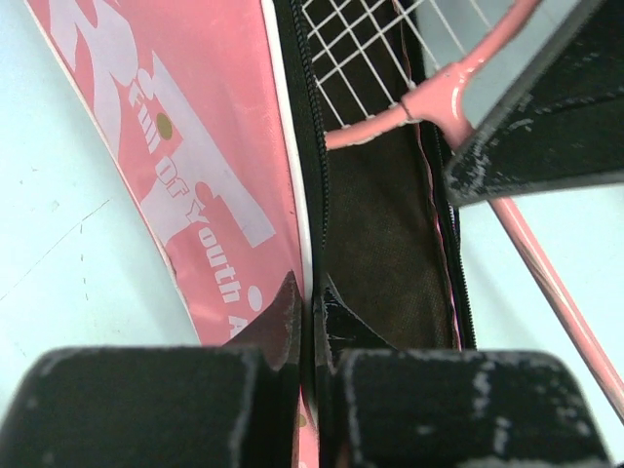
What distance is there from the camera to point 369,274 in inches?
8.84

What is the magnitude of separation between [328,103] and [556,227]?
15.0 cm

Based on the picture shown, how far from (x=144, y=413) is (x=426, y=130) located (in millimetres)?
212

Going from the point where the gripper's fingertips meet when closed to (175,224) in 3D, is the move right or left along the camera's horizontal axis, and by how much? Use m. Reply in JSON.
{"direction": "left", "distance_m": 0.073}

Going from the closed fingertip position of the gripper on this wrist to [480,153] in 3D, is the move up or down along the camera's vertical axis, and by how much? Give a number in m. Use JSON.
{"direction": "up", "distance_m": 0.044}

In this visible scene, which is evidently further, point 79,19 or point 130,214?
point 130,214

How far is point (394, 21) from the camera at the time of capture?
0.700 ft

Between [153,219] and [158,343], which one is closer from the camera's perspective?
[153,219]

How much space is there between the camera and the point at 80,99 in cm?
22.8

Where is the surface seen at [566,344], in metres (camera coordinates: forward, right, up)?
(0.222, 0.148, -0.063)

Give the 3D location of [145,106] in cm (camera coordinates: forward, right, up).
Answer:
(18.0, -8.1, 6.2)

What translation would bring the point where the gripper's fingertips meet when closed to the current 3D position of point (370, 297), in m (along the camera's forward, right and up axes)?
(0.077, 0.034, -0.018)

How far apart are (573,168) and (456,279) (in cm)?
12.0

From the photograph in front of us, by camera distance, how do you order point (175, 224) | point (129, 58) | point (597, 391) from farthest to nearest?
point (597, 391)
point (175, 224)
point (129, 58)

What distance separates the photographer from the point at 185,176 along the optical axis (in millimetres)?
178

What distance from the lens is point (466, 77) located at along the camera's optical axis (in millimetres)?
126

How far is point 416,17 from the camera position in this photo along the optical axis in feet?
0.713

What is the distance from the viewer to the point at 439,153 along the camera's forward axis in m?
0.213

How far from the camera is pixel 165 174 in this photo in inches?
7.51

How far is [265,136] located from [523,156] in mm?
79

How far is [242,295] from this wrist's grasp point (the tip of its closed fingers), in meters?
0.046

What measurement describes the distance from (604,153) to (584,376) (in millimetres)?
178

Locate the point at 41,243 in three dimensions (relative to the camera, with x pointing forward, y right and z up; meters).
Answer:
(0.245, -0.178, -0.004)

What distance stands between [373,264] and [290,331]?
141mm

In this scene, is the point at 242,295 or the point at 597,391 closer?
the point at 242,295

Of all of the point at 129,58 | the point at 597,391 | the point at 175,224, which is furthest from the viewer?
the point at 597,391

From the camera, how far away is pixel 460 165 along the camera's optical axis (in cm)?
12.5
